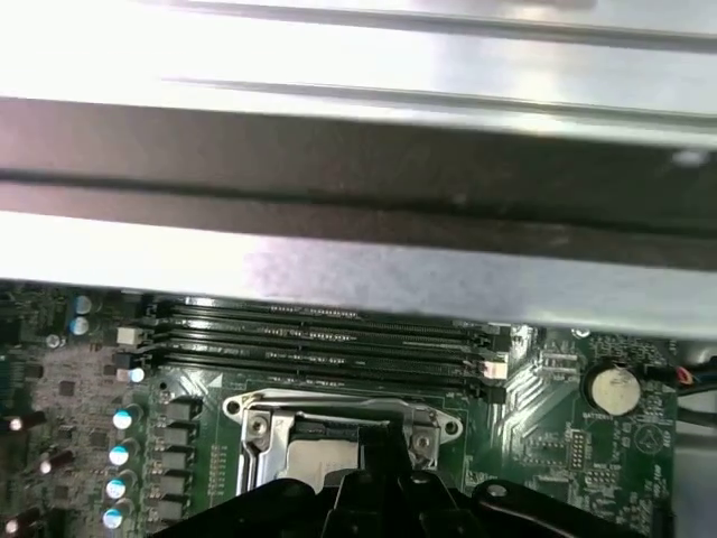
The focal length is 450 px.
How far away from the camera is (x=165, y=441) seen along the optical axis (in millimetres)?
185

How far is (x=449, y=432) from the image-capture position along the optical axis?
0.190 m

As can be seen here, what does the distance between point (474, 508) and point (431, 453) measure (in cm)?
8.5

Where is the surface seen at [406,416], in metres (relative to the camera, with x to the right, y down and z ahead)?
(0.021, 0.059, 0.185)

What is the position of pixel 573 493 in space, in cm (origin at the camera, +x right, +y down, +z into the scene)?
(9.3, 9.4, 18.8)

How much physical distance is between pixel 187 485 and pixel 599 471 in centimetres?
17.6

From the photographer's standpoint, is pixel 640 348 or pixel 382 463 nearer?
pixel 382 463

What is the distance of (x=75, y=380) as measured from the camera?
0.194 m

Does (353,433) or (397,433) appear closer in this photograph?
(397,433)

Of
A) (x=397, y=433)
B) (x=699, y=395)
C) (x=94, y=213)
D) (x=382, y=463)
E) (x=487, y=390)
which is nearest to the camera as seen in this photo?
(x=94, y=213)

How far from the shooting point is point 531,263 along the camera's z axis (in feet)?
0.139

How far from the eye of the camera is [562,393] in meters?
0.189

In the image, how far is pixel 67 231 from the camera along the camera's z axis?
44mm

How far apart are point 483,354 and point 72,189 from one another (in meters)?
0.162

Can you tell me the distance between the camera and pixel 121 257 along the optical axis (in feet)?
0.143

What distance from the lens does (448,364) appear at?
0.188 m

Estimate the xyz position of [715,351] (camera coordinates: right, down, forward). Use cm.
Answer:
(16.4, 3.5, 20.1)

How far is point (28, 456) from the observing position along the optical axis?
0.192 m

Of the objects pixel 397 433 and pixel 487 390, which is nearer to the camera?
pixel 397 433

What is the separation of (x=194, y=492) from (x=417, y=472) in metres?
0.121

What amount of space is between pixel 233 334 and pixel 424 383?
8.4 centimetres

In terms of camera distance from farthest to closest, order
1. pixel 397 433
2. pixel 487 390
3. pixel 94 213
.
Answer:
pixel 487 390 > pixel 397 433 > pixel 94 213

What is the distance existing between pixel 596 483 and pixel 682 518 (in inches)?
2.04
